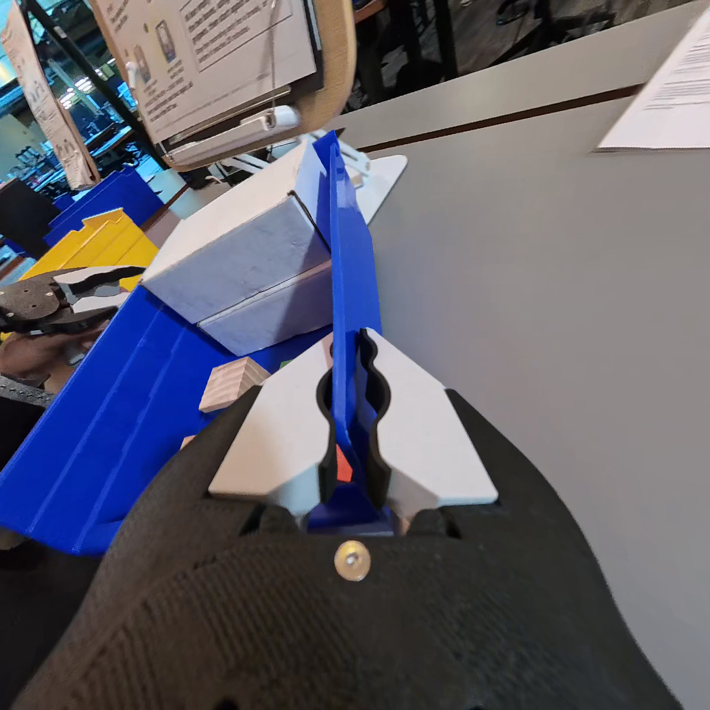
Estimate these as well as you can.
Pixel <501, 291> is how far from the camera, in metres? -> 0.237 metres
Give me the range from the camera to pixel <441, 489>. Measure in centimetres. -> 6.5 centimetres
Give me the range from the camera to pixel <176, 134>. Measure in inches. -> 13.8 inches
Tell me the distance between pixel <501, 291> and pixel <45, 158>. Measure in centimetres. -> 700.1 centimetres
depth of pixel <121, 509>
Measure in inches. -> 7.8 inches
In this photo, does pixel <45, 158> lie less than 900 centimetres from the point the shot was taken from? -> yes
